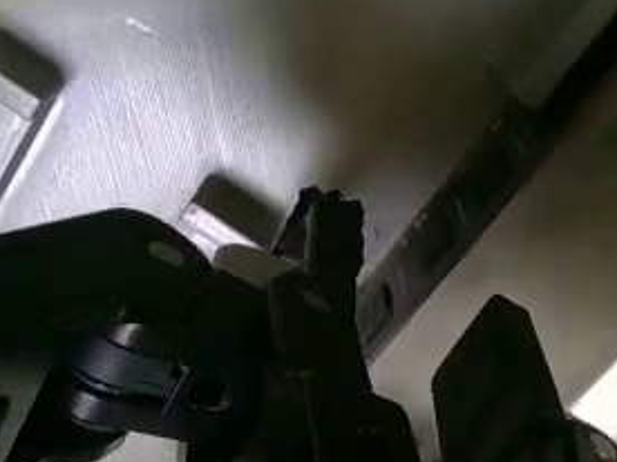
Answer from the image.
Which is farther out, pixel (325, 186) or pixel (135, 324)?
pixel (325, 186)
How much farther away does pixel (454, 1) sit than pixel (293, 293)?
4.1 centimetres
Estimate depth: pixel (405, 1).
15.5 centimetres
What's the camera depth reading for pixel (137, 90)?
16.4 centimetres
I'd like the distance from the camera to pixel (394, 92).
16.1 centimetres
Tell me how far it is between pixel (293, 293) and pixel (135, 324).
2.2 centimetres
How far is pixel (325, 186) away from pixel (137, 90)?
3.8 centimetres
